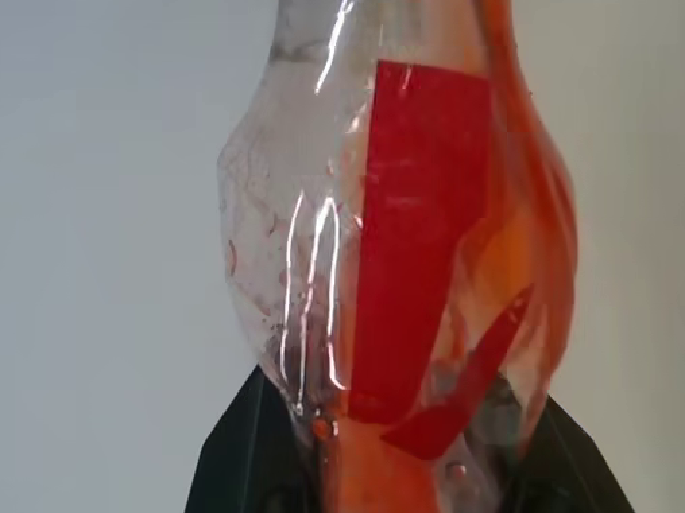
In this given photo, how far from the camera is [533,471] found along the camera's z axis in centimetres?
6.8

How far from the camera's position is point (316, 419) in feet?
0.22

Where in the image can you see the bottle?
(402, 269)

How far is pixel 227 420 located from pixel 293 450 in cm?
1.1

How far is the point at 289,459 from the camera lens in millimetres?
65

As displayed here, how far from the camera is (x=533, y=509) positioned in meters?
0.07

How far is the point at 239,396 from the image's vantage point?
0.07 metres

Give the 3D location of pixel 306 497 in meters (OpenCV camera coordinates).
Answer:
(-0.004, 0.030, 0.064)

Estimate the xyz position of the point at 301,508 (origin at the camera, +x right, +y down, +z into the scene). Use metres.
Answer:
(-0.005, 0.031, 0.064)

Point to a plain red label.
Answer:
(422,229)

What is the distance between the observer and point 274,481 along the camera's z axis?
0.204ft

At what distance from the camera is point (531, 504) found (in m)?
0.07

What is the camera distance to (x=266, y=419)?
0.07 meters
